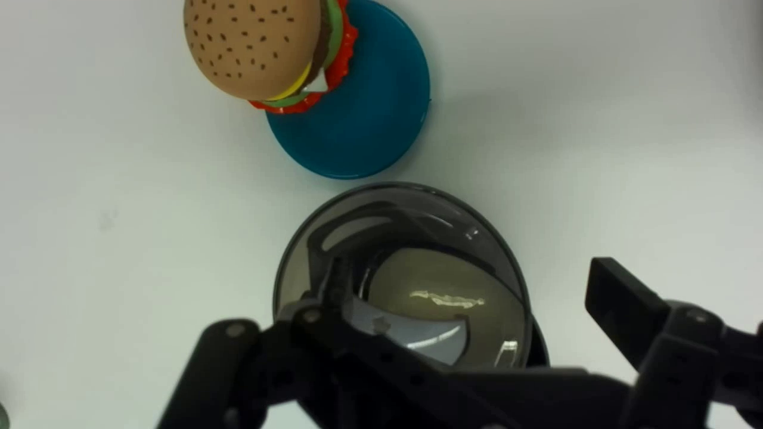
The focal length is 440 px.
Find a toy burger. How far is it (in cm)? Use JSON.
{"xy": [269, 45], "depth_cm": 18.6}
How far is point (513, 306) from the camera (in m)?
0.180
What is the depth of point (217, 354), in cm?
9.9
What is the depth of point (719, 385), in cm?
11.2
